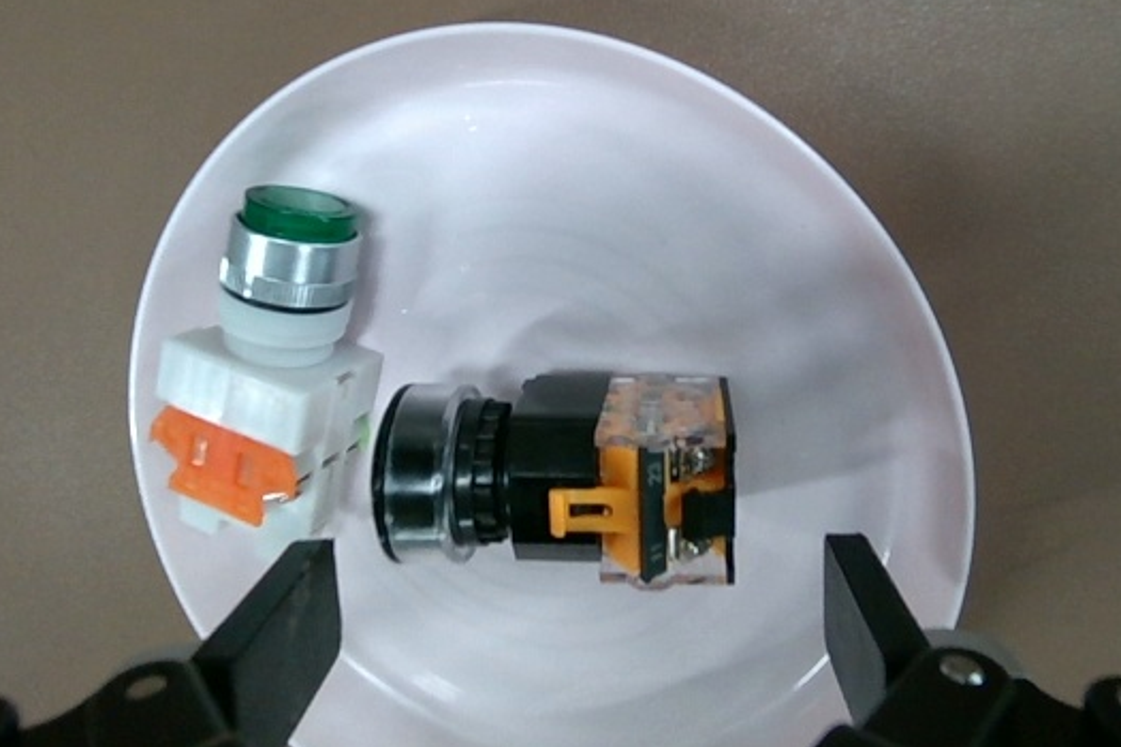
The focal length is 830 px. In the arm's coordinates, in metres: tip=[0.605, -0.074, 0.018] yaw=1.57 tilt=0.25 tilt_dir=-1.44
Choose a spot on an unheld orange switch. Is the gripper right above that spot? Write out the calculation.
Unheld orange switch: pixel (556, 477)
Spot straight below the gripper: (580, 551)
Error right in the image ≈ 0.000 m
Error up in the image ≈ 0.021 m
Image right, in the arm's axes = (cos(yaw), sin(yaw)) = (cos(1.57), sin(1.57)) = (0.001, 1.000)
Image up, in the arm's axes = (-sin(yaw), cos(yaw)) = (-1.000, 0.001)
Move = error right * image right + error up * image up = 0.000 * (0.001, 1.000) + 0.021 * (-1.000, 0.001) = (-0.021, 0.000) m
Target = tip + move = (0.605, -0.074) + (-0.021, 0.000) = (0.584, -0.074) m
Length of the move = sqrt((-0.021)^2 + 0.000^2) = 0.021 m
Lined up (within 0.02 m)? 0.021 >= 0.02, so no
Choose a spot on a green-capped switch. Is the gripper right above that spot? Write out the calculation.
Green-capped switch: pixel (270, 357)
Spot straight below the gripper: (580, 551)
Error right in the image ≈ -0.067 m
Error up in the image ≈ 0.037 m
Image right, in the arm's axes = (cos(yaw), sin(yaw)) = (cos(1.57), sin(1.57)) = (0.001, 1.000)
Image up, in the arm's axes = (-sin(yaw), cos(yaw)) = (-1.000, 0.001)
Move = error right * image right + error up * image up = -0.067 * (0.001, 1.000) + 0.037 * (-1.000, 0.001) = (-0.037, -0.067) m
Target = tip + move = (0.605, -0.074) + (-0.037, -0.067) = (0.568, -0.141) m
Length of the move = sqrt((-0.037)^2 + (-0.067)^2) = 0.077 m
Lined up (within 0.02 m)? 0.077 >= 0.02, so no
